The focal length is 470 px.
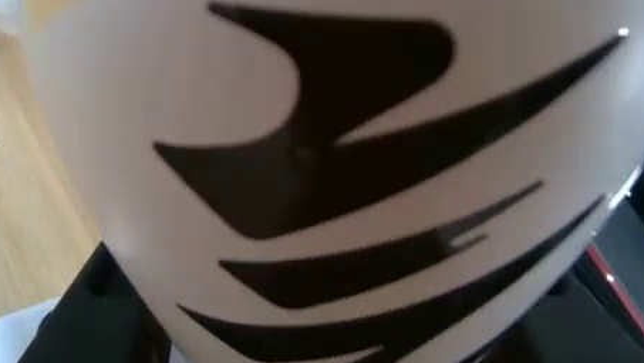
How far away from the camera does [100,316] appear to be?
2.84 inches

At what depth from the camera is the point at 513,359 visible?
7.9 centimetres

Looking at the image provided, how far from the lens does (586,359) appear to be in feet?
0.237

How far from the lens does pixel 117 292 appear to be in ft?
0.256

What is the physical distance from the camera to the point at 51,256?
0.678 ft

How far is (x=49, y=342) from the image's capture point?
0.219ft

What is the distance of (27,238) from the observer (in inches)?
7.83

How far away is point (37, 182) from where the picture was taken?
0.747 feet

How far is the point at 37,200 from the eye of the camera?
0.221 meters
